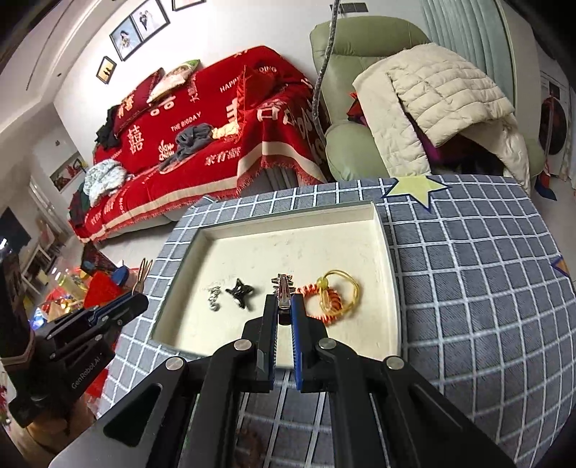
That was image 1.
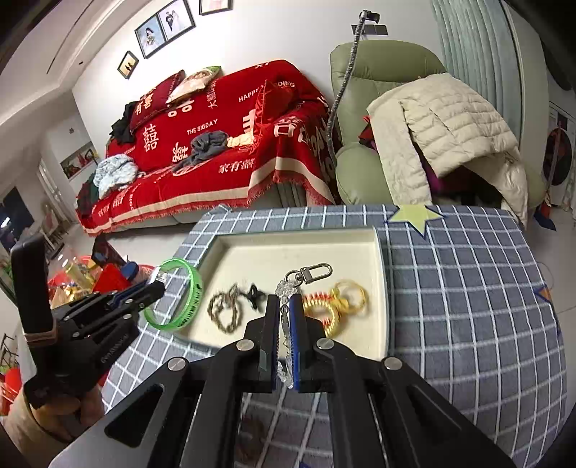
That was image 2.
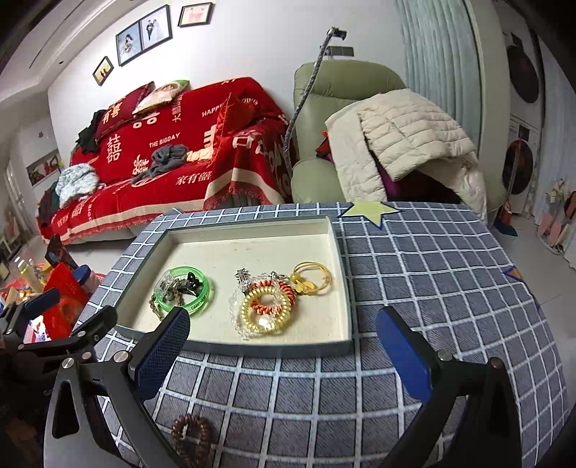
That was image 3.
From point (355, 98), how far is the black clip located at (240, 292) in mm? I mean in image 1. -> approximately 972 mm
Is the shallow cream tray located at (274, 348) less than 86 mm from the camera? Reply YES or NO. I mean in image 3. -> NO
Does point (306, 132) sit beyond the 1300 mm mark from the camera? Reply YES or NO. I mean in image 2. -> NO
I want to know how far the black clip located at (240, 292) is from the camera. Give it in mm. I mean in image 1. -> approximately 268 mm
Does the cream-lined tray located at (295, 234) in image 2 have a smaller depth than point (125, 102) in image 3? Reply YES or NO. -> YES
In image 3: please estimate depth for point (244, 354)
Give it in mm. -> approximately 201 mm
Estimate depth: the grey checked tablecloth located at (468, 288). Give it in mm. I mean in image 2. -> approximately 231 mm
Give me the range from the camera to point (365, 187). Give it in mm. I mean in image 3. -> approximately 577 mm
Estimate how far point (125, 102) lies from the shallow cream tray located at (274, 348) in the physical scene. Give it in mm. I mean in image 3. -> approximately 2169 mm
